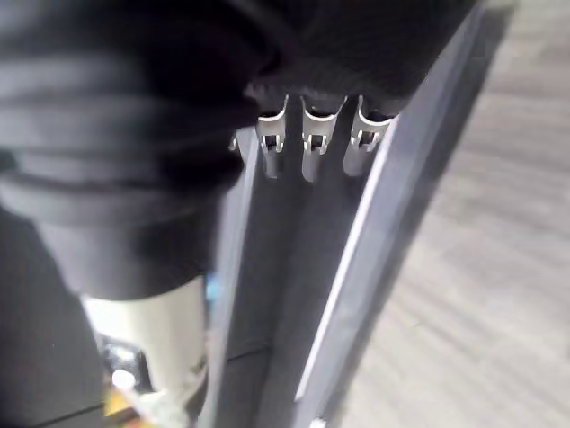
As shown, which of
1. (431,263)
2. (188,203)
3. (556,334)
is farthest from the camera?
(431,263)

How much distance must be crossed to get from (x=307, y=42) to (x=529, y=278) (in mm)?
724

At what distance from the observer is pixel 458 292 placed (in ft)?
2.215

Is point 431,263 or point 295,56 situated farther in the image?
point 431,263

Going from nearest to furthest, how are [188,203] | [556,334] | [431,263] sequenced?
[188,203]
[556,334]
[431,263]

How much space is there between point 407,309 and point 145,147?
0.891 meters

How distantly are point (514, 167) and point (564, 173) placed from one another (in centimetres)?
7.6

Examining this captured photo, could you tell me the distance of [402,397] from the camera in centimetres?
82.7

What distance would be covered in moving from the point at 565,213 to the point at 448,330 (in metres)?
0.375

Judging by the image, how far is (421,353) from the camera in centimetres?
77.0

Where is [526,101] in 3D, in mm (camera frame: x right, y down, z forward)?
(458, -214, 531)

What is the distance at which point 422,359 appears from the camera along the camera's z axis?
76.8 cm

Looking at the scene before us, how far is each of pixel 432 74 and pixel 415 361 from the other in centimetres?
74.8

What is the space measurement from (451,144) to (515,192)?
0.167 meters

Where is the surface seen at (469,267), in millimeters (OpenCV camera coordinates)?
(436, 127, 649)

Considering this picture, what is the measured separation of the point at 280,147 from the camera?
160mm

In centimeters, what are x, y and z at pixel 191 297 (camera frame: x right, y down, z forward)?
(-2.4, 2.1, 6.7)

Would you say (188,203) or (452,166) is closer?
(188,203)

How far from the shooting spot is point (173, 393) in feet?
0.245

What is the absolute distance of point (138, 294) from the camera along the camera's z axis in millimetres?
60

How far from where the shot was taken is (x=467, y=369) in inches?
26.39

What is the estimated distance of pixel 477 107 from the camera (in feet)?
1.959

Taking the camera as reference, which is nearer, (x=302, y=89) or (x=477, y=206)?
(x=302, y=89)
